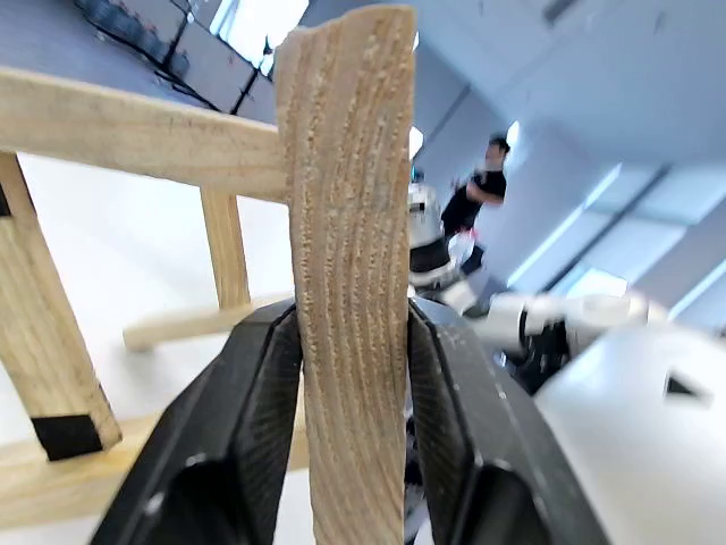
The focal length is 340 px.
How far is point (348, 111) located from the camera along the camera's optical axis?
0.07 meters

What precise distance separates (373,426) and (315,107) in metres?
0.08

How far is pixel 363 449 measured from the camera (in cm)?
9.4

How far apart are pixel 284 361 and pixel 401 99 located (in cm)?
6.2

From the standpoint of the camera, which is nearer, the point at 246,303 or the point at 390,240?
the point at 390,240

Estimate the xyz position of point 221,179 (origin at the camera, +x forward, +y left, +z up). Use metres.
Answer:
(0.121, 0.049, 0.039)

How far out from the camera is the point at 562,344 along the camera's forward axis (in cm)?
33.7

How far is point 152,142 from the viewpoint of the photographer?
11.2 centimetres

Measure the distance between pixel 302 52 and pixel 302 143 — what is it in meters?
0.02

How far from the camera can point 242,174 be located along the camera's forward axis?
121mm

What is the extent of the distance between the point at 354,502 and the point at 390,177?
0.293ft

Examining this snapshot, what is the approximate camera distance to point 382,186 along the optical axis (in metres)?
0.08

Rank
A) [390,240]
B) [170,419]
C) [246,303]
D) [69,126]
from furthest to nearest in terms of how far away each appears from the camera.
[246,303]
[69,126]
[390,240]
[170,419]

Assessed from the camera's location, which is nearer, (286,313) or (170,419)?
(170,419)

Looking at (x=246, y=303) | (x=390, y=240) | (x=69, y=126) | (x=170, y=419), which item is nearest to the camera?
(x=170, y=419)

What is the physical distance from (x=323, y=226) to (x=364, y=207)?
0.034 feet

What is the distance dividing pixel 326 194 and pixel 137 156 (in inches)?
3.02

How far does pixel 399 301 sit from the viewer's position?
8.4cm

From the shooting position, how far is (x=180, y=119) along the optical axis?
11.0 centimetres

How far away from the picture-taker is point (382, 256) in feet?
0.27

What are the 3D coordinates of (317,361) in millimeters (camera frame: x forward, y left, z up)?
(87, 12, -18)

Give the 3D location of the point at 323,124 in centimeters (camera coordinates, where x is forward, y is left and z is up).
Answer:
(7.5, 0.8, 3.6)

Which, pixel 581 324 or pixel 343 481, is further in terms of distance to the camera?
pixel 581 324
